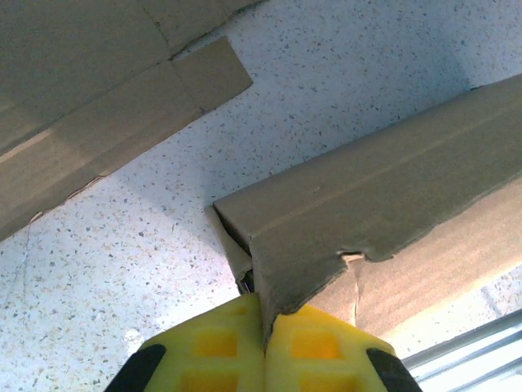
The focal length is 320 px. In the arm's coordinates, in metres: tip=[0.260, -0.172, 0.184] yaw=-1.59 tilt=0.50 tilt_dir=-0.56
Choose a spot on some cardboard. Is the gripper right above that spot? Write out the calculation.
Cardboard: at (91, 142)
Where the gripper would land: (209, 226)
Offset right in the picture ≈ -0.086 m
Offset up in the picture ≈ 0.065 m
Picture right, in the arm's axes = (cos(yaw), sin(yaw)) = (cos(-1.59), sin(-1.59)) = (-0.019, -1.000)
Picture up, in the arm's axes = (-sin(yaw), cos(yaw)) = (1.000, -0.019)
Move = offset right × picture right + offset up × picture up = -0.086 × (-0.019, -1.000) + 0.065 × (1.000, -0.019) = (0.067, 0.085) m
Goal = tip + move = (0.260, -0.172) + (0.067, 0.085) = (0.327, -0.087) m
Length of the move = √(0.067² + 0.085²) = 0.108 m
Lined up (within 0.02 m)? 0.108 ≥ 0.02, so no
